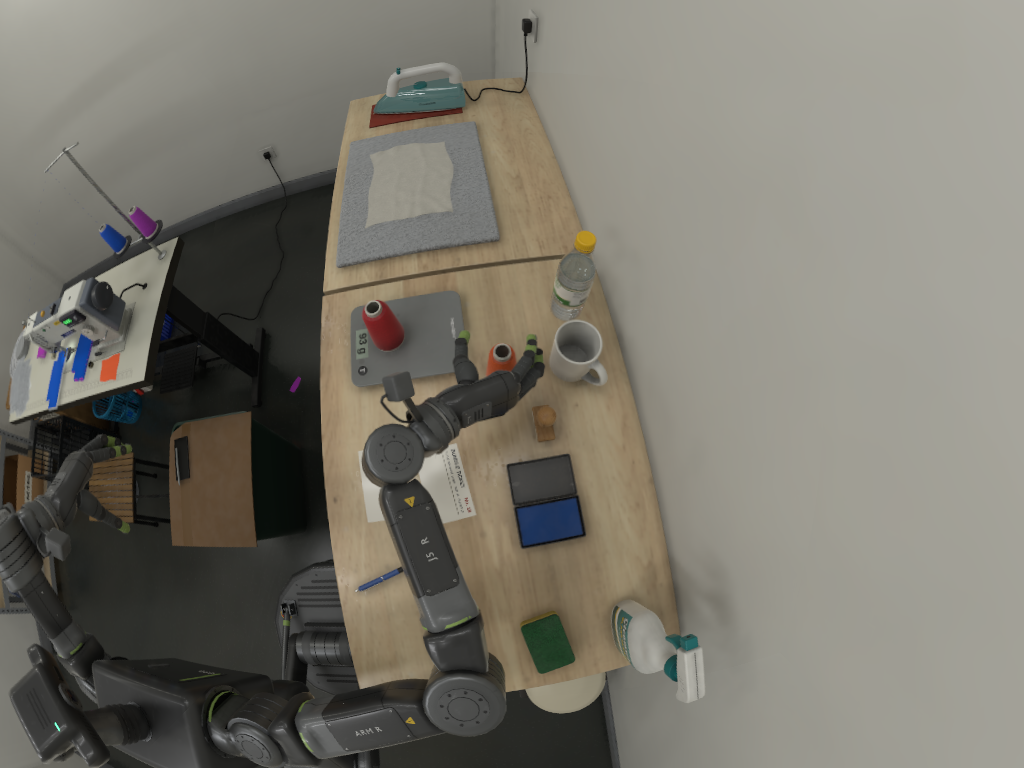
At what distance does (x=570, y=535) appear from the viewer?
2.012 ft

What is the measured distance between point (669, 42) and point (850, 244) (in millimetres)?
341

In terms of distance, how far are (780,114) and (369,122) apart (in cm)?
113.1

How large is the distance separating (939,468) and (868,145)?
0.726 feet

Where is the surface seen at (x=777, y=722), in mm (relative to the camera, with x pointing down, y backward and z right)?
(411, -277, 323)

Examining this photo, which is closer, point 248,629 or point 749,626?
point 749,626

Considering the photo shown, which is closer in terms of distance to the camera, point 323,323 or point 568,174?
point 323,323

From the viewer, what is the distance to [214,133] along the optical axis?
4.541 feet

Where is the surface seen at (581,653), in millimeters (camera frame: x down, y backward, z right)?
(456, -558, 118)

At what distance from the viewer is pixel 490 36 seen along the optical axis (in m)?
1.342

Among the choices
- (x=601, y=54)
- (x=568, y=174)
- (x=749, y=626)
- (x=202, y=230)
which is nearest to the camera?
(x=749, y=626)

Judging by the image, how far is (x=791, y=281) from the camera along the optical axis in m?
0.281

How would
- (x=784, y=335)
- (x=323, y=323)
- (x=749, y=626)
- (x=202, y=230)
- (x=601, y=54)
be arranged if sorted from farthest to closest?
(x=202, y=230), (x=323, y=323), (x=601, y=54), (x=749, y=626), (x=784, y=335)

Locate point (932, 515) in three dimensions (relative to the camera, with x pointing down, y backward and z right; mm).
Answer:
(89, -148, 284)

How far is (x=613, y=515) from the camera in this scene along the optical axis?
0.638m

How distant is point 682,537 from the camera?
565 millimetres

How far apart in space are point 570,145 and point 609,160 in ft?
0.778

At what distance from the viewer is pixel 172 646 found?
3.728 feet

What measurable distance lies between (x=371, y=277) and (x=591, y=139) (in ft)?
1.728

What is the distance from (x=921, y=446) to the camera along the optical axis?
0.162m

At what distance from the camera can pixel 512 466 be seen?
659mm

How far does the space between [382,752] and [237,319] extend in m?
2.158

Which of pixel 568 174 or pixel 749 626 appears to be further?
pixel 568 174
